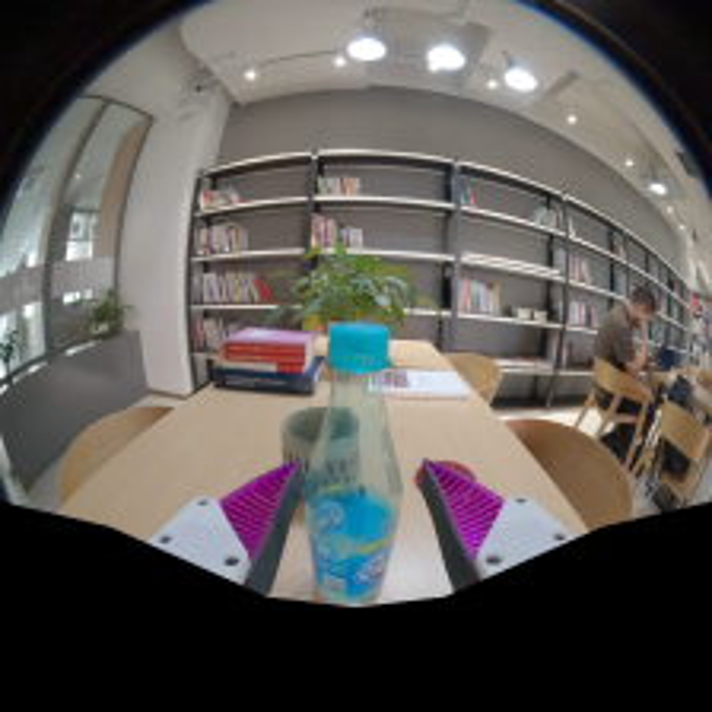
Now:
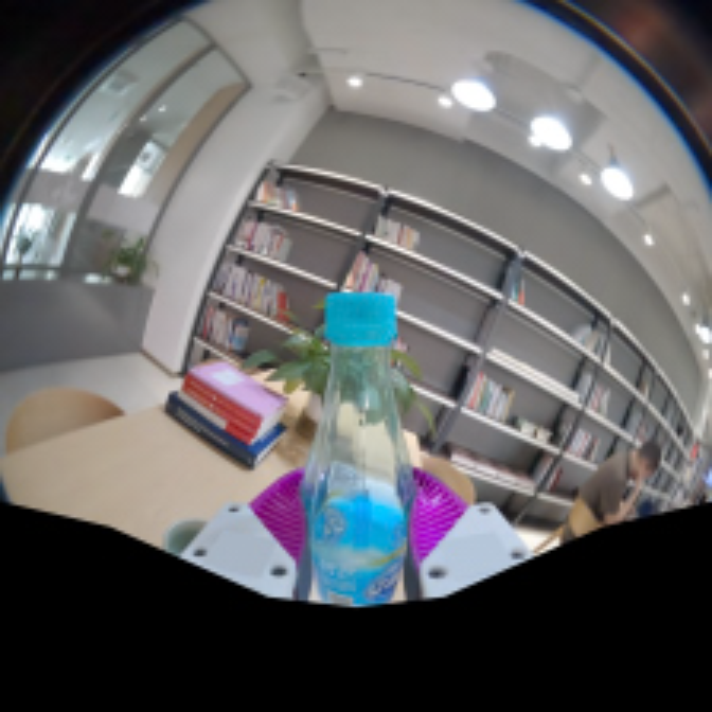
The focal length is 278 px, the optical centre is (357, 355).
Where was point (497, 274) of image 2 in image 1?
[442, 189]
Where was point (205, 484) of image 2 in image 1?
[281, 416]
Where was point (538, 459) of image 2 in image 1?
[545, 339]
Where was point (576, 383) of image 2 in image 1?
[552, 260]
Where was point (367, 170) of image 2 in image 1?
[289, 143]
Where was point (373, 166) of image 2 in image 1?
[294, 138]
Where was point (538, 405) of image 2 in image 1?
[525, 290]
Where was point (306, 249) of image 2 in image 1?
[263, 231]
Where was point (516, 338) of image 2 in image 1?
[481, 238]
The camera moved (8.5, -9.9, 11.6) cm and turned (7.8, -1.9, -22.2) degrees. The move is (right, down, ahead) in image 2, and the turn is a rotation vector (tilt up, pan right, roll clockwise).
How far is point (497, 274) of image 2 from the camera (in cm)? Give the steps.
In image 1: (442, 189)
Lens distortion: too large to triangulate
Depth by eye ~ 198.1 cm
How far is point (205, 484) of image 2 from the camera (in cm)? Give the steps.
In image 1: (281, 416)
Lens distortion: too large to triangulate
Depth by eye ~ 38.6 cm
